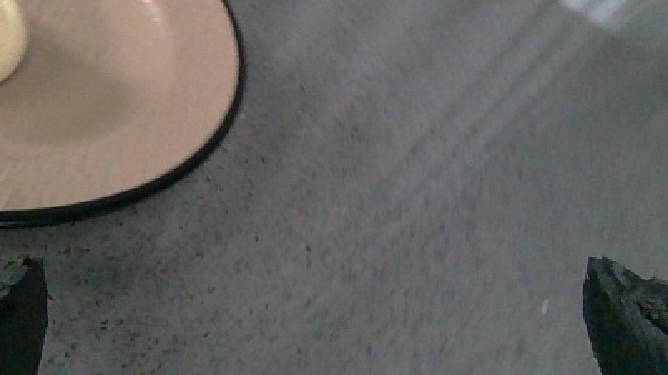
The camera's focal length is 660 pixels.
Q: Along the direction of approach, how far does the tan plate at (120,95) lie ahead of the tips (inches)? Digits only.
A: 6.4
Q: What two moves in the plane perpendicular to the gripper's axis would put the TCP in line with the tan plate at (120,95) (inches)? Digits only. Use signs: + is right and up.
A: (-2.4, -2.1)
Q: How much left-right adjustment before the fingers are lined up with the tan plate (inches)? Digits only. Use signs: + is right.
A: -2.4
